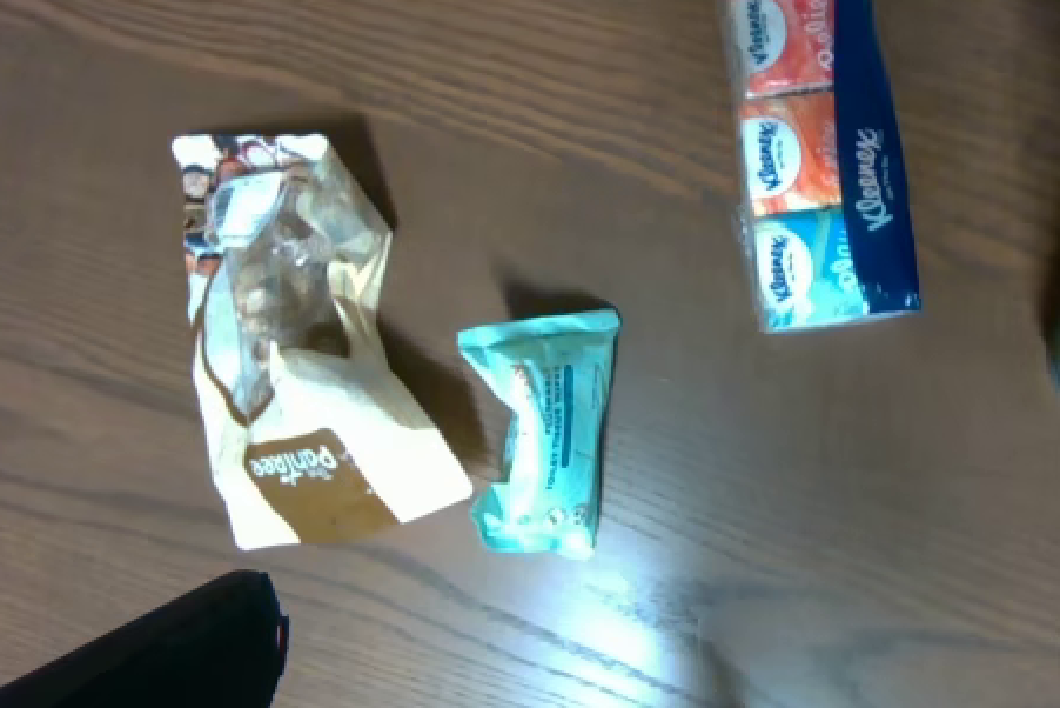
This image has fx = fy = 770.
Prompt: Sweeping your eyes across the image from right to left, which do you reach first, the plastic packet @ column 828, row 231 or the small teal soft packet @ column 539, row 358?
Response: the plastic packet

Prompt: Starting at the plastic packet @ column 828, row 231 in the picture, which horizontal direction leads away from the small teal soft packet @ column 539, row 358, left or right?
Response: right

